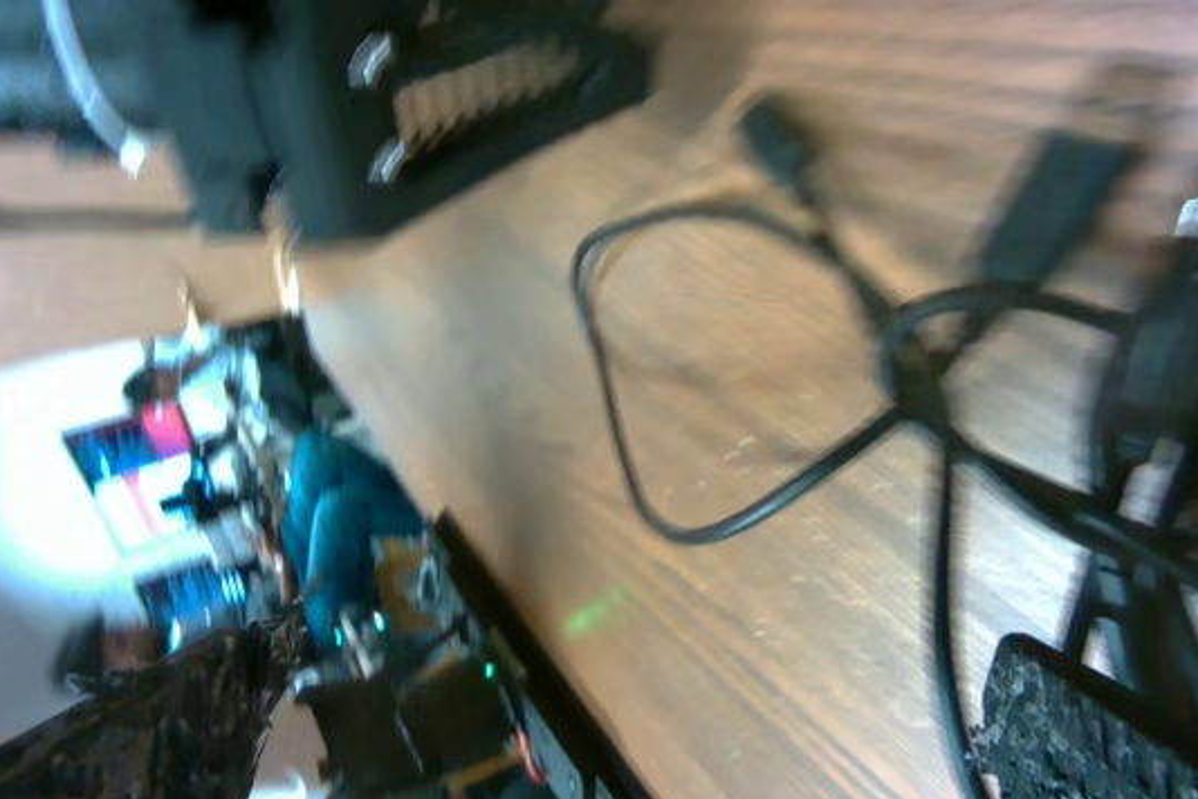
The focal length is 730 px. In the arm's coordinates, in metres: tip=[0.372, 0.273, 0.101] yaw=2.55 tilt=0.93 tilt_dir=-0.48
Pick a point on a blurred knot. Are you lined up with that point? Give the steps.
Blurred knot: pixel (1156, 384)
Going straight down, the gripper lands at: (1048, 417)
Offset right in the picture ≈ 0.017 m
Offset up in the picture ≈ 0.016 m
Picture right, in the arm's axes = (cos(yaw), sin(yaw)) = (cos(2.55), sin(2.55)) = (-0.830, 0.558)
Picture up, in the arm's axes = (-sin(yaw), cos(yaw)) = (-0.558, -0.830)
Move = offset right * picture right + offset up * picture up = 0.017 * (-0.830, 0.558) + 0.016 * (-0.558, -0.830) = (-0.023, -0.004) m
Target = tip + move = (0.372, 0.273) + (-0.023, -0.004) = (0.349, 0.269) m
Distance to move = sqrt((-0.023)^2 + (-0.004)^2) = 0.023 m
Lined up (within 0.02 m)? 0.023 >= 0.02, so no
